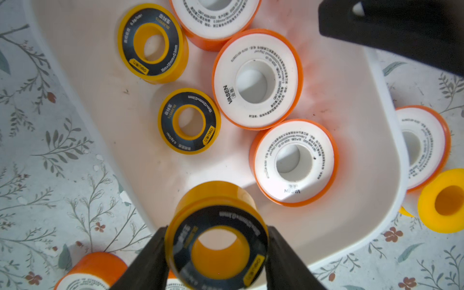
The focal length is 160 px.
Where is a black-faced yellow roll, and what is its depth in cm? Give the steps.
Pixel: (216, 206)
Edges: (165, 233), (268, 236)
Size in pixels = sqrt((268 - 165)^2 + (236 - 233)^2) = 103 px
True size: about 4.8 cm
Distance from the camera = focal length * true size / size in pixels = 160 * 4.8 / 103 = 7.5 cm
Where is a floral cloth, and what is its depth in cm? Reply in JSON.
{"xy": [63, 197], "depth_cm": 17.4}
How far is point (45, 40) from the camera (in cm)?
8.8
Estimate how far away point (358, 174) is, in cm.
12.0
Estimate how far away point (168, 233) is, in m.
0.075
